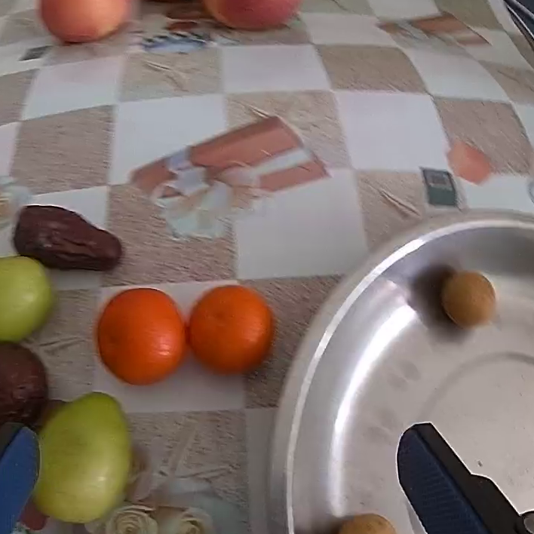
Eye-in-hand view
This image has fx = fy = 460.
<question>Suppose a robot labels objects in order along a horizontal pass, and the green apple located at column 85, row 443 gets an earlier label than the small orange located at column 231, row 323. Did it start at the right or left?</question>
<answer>Left.</answer>
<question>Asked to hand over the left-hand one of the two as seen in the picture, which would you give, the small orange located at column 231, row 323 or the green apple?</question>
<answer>The green apple.</answer>
